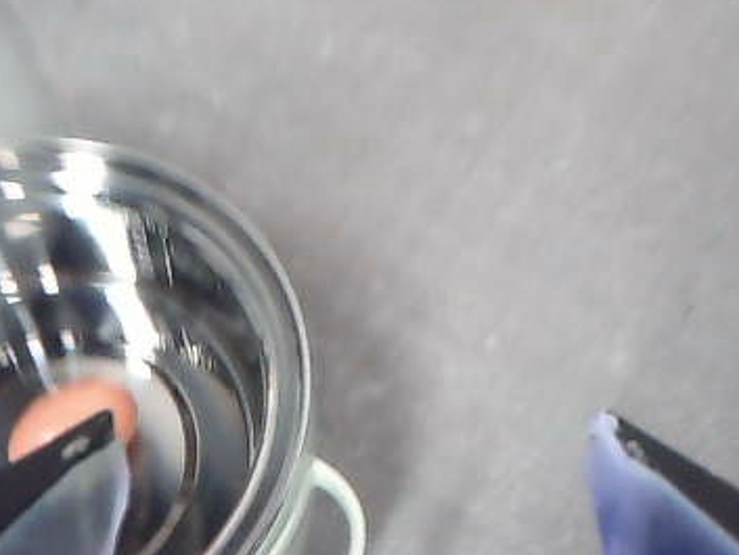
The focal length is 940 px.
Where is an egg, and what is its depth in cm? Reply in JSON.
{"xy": [57, 411], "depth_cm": 41.9}
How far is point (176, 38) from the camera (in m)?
0.65
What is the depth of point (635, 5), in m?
0.69
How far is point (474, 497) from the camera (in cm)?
49.7
